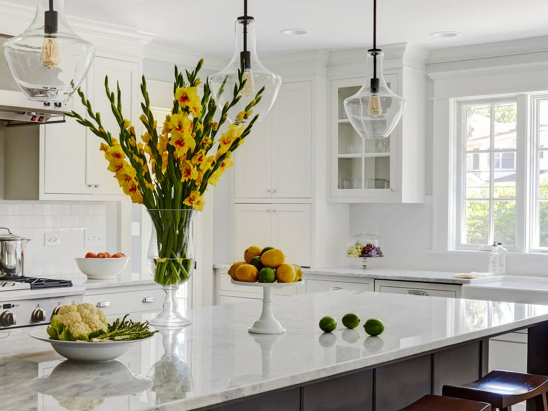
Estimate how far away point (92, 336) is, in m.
2.414
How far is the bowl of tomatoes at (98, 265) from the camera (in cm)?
562.9
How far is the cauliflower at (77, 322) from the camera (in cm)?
242.8
